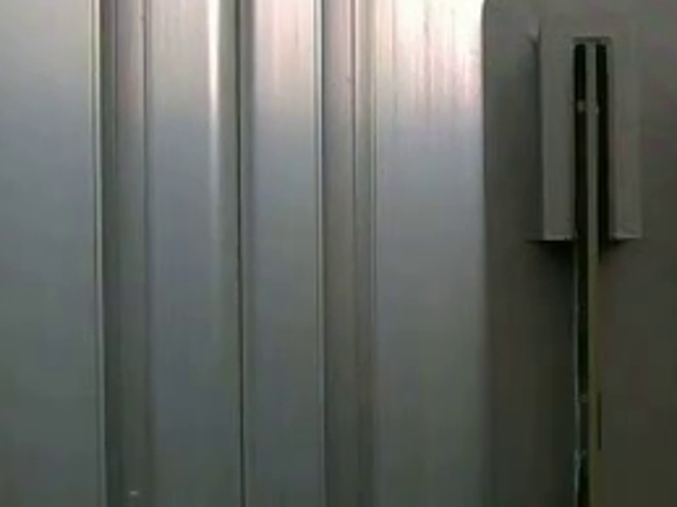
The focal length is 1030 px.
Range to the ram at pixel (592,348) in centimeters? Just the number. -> 16.4
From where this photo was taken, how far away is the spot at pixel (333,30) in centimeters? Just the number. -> 19.1
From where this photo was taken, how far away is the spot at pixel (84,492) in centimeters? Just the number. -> 19.6
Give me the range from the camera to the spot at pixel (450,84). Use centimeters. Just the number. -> 18.6
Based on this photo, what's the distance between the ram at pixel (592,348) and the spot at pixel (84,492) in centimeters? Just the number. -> 9.6
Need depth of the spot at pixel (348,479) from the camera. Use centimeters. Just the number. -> 19.0
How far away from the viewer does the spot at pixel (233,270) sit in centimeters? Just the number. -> 19.3
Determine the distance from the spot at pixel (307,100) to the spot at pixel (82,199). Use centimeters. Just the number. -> 4.4
